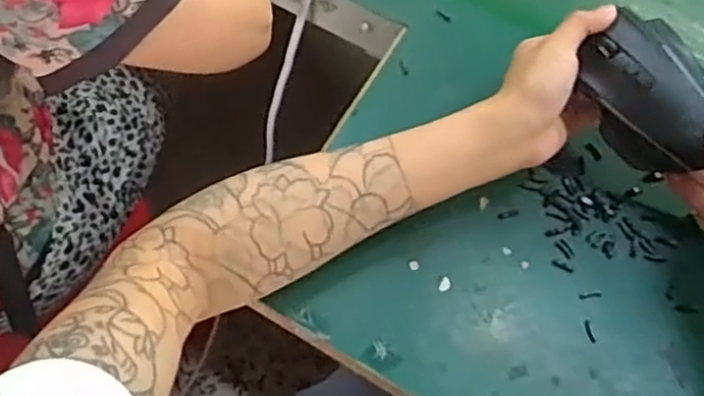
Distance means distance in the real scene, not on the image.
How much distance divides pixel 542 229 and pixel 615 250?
1.93 inches

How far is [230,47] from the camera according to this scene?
52.2 cm

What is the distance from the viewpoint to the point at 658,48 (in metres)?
0.475

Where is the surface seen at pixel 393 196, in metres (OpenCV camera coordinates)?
(0.024, -0.002, 0.449)

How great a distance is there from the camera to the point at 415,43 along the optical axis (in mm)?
555

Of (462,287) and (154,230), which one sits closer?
(154,230)

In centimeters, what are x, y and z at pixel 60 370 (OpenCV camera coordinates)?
(-11.8, 6.9, 29.7)

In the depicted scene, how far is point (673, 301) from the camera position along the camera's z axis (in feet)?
1.629

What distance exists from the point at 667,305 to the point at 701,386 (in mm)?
49

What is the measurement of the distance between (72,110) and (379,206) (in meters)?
0.369

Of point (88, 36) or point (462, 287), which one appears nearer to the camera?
point (88, 36)

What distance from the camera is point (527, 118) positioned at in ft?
1.503

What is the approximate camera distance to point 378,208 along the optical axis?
0.449 metres

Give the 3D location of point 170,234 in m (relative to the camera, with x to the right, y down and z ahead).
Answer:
(-0.105, 0.020, 0.418)

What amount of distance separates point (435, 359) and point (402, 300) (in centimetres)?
3.9

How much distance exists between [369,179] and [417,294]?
0.084 meters

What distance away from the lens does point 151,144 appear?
2.523 feet

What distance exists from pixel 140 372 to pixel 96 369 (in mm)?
24

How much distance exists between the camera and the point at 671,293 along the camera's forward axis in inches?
19.58

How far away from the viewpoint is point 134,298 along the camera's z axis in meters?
0.364
